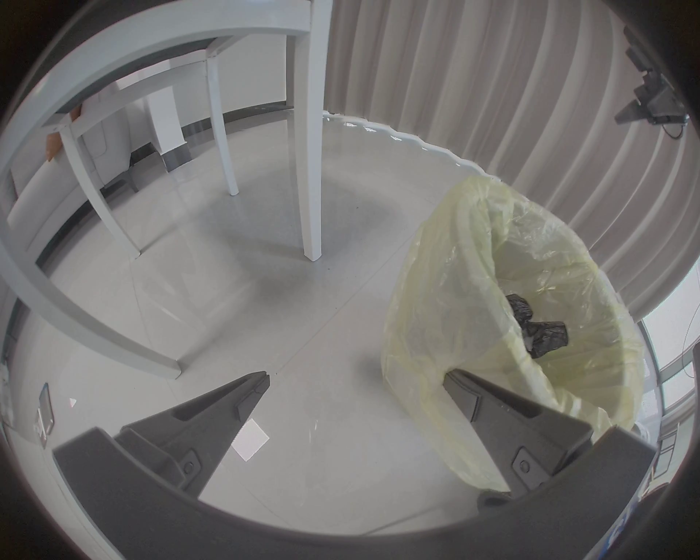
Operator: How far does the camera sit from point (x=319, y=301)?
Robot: I'd estimate 0.34 m.
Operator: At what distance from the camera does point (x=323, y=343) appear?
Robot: Maybe 0.29 m.
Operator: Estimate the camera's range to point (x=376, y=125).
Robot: Around 1.12 m.
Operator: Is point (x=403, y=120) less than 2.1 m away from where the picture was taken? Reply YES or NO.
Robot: YES
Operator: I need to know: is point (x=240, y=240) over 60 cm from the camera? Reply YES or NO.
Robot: NO
